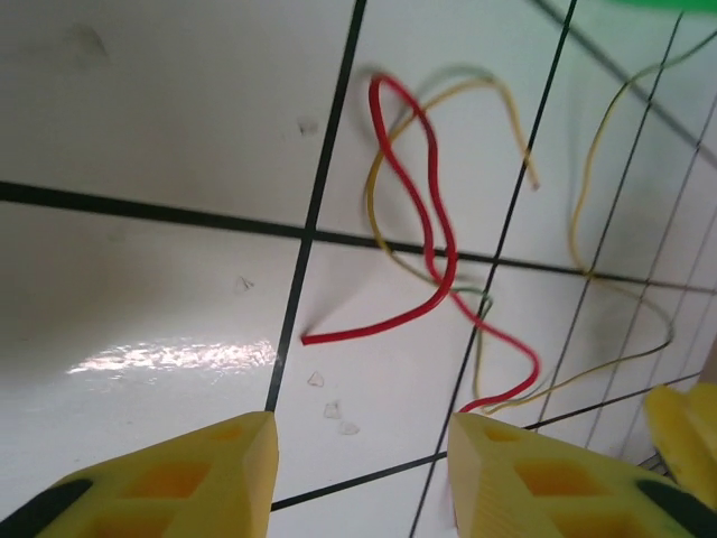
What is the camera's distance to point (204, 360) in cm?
12.5

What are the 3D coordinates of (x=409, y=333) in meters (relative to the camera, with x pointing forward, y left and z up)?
(0.176, -0.021, -0.025)

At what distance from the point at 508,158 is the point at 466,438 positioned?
0.14m

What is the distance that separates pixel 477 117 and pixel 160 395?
14.0 cm

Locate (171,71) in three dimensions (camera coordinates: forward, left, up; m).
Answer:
(0.099, 0.042, 0.045)

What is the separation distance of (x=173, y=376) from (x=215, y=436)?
0.05 m

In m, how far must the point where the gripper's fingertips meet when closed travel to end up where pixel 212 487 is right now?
0.04

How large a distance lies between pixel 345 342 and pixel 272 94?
8.4cm

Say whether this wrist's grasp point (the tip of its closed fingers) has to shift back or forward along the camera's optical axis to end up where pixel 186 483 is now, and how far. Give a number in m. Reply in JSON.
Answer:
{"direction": "back", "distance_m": 0.021}

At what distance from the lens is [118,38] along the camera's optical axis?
0.09 m

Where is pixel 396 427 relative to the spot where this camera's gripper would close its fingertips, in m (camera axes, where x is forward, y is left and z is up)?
(0.096, -0.016, -0.033)

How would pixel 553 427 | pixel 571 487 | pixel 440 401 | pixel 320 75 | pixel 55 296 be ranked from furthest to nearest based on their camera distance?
pixel 553 427 > pixel 440 401 > pixel 320 75 > pixel 55 296 > pixel 571 487

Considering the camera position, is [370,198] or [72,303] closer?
[72,303]

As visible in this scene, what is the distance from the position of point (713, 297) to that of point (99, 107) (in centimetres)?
56.6

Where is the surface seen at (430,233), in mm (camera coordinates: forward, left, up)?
(158, -26, 13)

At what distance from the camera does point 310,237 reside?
0.14 m

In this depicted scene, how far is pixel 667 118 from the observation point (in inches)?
10.32

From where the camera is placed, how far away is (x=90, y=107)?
3.62 inches

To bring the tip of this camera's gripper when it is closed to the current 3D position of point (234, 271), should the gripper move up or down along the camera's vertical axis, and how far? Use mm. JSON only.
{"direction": "up", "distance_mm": 34}

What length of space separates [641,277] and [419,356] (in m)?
0.22

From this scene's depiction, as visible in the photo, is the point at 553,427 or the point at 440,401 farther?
the point at 553,427

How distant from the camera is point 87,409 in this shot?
0.11 m

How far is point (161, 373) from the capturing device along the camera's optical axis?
0.12m

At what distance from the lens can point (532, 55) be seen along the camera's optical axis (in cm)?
17.2

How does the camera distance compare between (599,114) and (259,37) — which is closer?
(259,37)

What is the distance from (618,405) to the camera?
36.8cm

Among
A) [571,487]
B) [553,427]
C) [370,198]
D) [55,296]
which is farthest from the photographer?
[553,427]
